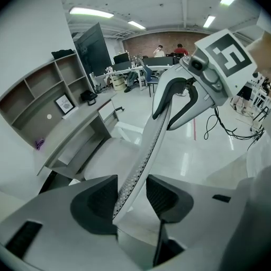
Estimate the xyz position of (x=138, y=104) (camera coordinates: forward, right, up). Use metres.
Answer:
(1.945, 0.075, 0.787)

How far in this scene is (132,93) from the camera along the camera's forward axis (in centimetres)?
247.2

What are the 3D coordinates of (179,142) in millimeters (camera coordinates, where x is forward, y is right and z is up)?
(1061, 633, -102)

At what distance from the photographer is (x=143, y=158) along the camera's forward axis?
0.319 ft

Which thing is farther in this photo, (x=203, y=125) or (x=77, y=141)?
(x=203, y=125)

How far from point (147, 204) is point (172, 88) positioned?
94.4cm

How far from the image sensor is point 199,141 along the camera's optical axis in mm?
1006

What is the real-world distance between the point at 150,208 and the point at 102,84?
4.754 meters

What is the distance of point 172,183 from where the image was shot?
0.068 meters

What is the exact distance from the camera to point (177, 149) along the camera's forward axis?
1002mm

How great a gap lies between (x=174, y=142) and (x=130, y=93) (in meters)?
2.185

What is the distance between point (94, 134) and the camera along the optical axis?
3.435 ft

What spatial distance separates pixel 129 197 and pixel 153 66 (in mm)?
2625

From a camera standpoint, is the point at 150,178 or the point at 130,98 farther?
the point at 130,98

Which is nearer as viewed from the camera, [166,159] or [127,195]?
[127,195]

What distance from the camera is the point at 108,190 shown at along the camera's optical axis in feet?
0.219

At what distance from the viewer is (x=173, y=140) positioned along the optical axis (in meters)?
1.100
